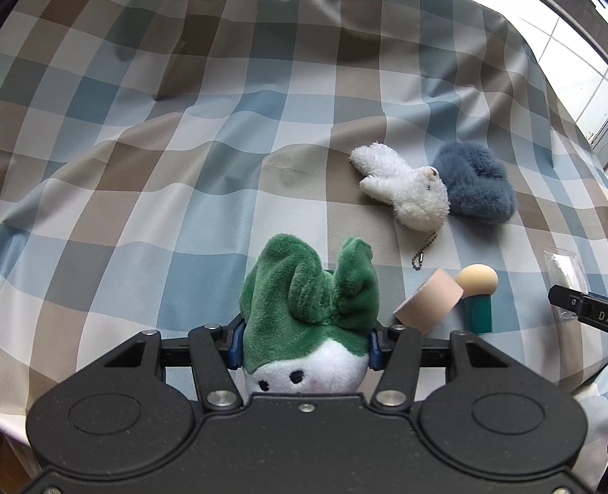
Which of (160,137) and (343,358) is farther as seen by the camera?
(160,137)

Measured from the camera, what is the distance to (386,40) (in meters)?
0.329

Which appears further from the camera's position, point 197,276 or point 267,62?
point 267,62

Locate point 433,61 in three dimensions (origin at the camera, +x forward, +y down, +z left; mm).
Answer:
(332, -280, -195)

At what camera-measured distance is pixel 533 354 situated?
0.625ft

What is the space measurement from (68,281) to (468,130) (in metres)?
0.499

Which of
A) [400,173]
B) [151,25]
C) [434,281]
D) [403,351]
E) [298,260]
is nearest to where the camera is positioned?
[403,351]

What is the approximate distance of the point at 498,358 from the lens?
0.069 m

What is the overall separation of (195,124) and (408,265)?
27.5cm

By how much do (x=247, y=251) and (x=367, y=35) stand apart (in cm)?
35.4

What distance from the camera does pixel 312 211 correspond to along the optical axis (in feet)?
0.798

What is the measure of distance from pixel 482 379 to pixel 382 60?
42.3cm

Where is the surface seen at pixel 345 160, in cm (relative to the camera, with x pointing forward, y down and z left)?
(27.7, -8.6, -4.2)

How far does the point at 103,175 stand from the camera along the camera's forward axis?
24.2cm

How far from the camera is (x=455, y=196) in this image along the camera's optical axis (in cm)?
24.7

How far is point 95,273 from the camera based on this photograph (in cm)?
18.9

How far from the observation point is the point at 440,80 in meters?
0.335
